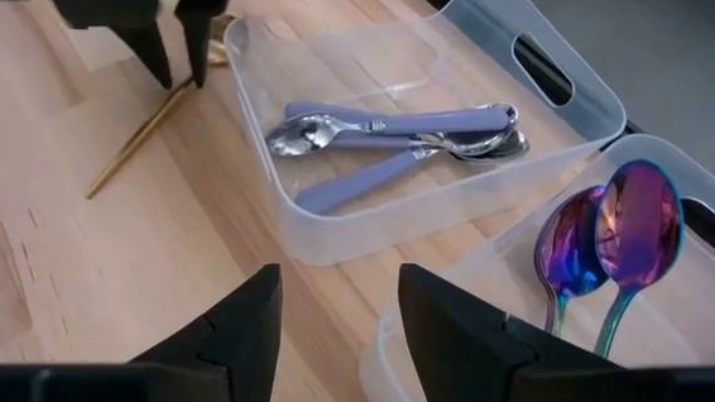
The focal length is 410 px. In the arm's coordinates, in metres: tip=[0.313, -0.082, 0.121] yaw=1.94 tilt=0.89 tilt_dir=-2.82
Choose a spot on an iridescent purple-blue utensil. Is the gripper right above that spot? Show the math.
Iridescent purple-blue utensil: pixel (641, 214)
Spot straight below the gripper: (315, 362)
Error right in the image ~ 0.162 m
Error up in the image ~ 0.062 m
Image right, in the arm's axes = (cos(yaw), sin(yaw)) = (cos(1.94), sin(1.94)) = (-0.361, 0.933)
Image up, in the arm's axes = (-sin(yaw), cos(yaw)) = (-0.933, -0.361)
Move = error right * image right + error up * image up = 0.162 * (-0.361, 0.933) + 0.062 * (-0.933, -0.361) = (-0.116, 0.129) m
Target = tip + move = (0.313, -0.082) + (-0.116, 0.129) = (0.197, 0.047) m
Length of the move = sqrt((-0.116)**2 + 0.129**2) = 0.173 m
Lined up (within 0.02 m)? 0.173 >= 0.02, so no
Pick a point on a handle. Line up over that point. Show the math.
Handle: pixel (324, 197)
Spot straight below the gripper: (315, 362)
Error right in the image ~ 0.006 m
Error up in the image ~ 0.099 m
Image right, in the arm's axes = (cos(yaw), sin(yaw)) = (cos(1.94), sin(1.94)) = (-0.361, 0.933)
Image up, in the arm's axes = (-sin(yaw), cos(yaw)) = (-0.933, -0.361)
Move = error right * image right + error up * image up = 0.006 * (-0.361, 0.933) + 0.099 * (-0.933, -0.361) = (-0.095, -0.030) m
Target = tip + move = (0.313, -0.082) + (-0.095, -0.030) = (0.218, -0.112) m
Length of the move = sqrt((-0.095)**2 + (-0.030)**2) = 0.100 m
Lined up already (within 0.02 m)? 0.100 >= 0.02, so no
